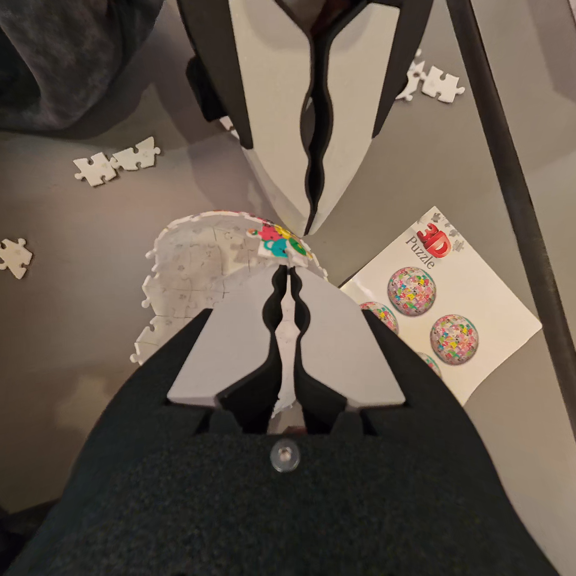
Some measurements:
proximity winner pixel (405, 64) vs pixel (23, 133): pixel (405, 64)
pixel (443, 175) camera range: 22.7cm
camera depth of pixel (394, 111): 22.8cm
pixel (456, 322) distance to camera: 22.4cm
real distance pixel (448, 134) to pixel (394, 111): 5.5cm
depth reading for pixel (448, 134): 22.8cm
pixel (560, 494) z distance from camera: 21.9cm
